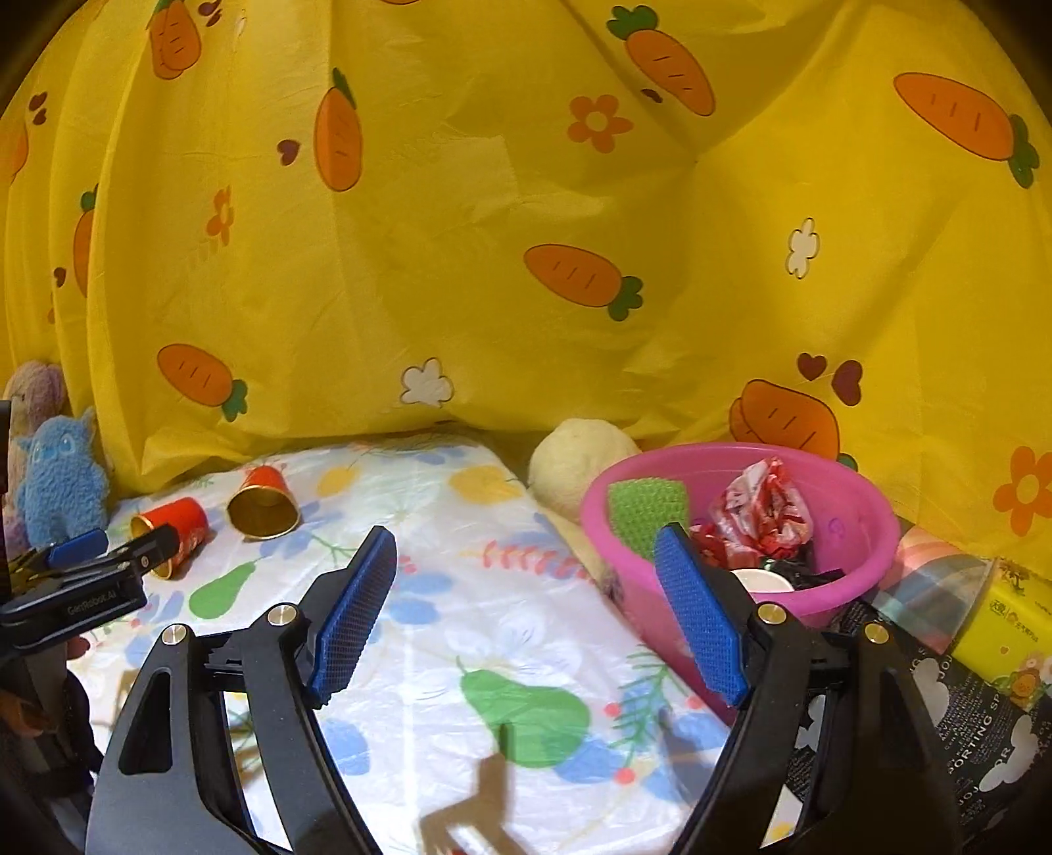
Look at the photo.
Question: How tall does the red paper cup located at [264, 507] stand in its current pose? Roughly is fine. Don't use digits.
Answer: six centimetres

